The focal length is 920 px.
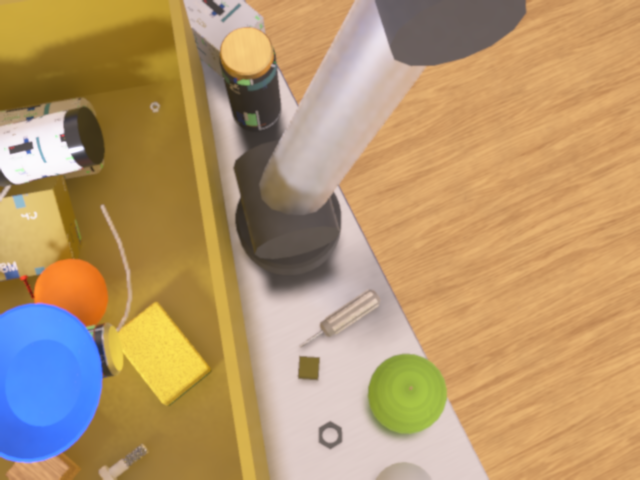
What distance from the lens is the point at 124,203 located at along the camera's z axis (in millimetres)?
1067

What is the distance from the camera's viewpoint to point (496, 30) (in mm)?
605

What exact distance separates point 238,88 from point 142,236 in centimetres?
21.1

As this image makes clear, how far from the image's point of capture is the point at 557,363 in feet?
5.732

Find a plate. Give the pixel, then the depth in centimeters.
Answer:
(45, 381), 86.7 centimeters

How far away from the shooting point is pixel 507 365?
174.7 centimetres

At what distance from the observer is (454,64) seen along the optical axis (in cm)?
192.3

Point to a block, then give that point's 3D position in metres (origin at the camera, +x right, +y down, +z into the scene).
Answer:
(308, 368), at (-0.012, 0.139, 0.993)

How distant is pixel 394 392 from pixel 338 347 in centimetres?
11.0

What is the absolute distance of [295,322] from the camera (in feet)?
3.379

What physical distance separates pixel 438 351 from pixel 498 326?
12.7 centimetres

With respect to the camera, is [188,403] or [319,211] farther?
[188,403]

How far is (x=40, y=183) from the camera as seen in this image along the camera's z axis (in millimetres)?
981

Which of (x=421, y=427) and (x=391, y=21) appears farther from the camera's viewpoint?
(x=421, y=427)

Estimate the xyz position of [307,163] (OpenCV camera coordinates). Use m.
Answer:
(-0.011, -0.068, 0.819)

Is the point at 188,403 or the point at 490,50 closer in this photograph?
the point at 188,403

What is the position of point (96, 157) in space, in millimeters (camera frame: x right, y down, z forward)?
(-224, -83, 920)

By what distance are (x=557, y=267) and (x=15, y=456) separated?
4.011 ft

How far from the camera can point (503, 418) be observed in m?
1.719
